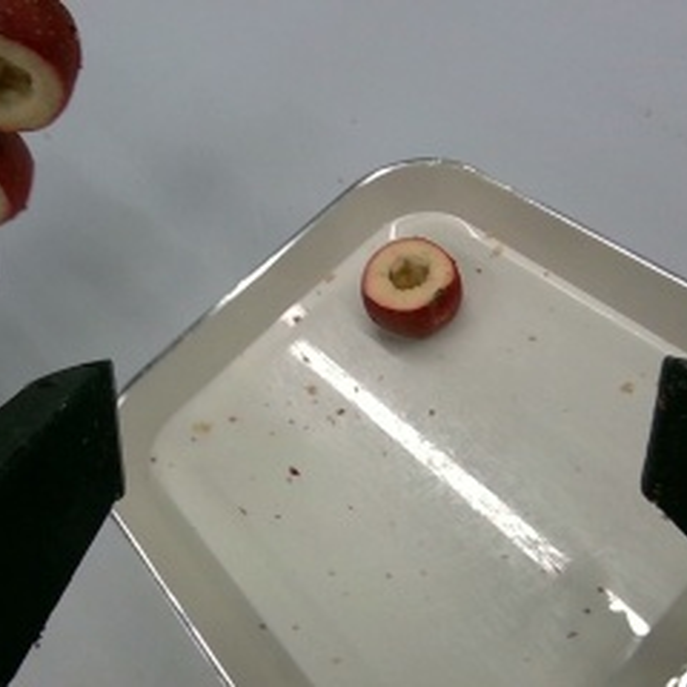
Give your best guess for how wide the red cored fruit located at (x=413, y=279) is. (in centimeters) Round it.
~3 cm
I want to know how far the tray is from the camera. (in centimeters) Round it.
~16 cm
